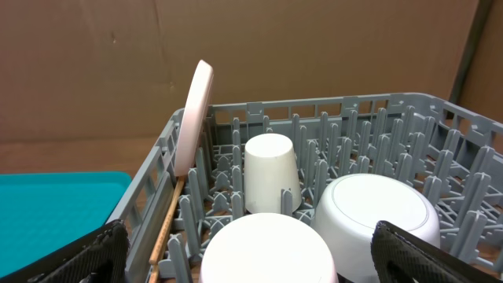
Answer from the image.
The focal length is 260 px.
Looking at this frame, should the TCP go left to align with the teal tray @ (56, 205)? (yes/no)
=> Yes
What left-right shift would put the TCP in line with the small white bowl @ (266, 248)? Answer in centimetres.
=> Right 1.2 centimetres
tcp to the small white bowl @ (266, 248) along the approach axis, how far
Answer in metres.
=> 0.069 metres
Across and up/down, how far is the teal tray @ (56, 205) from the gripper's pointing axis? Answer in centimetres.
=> Left 30.8 centimetres and down 19.0 centimetres
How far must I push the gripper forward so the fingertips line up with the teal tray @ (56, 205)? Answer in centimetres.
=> 24.9 centimetres
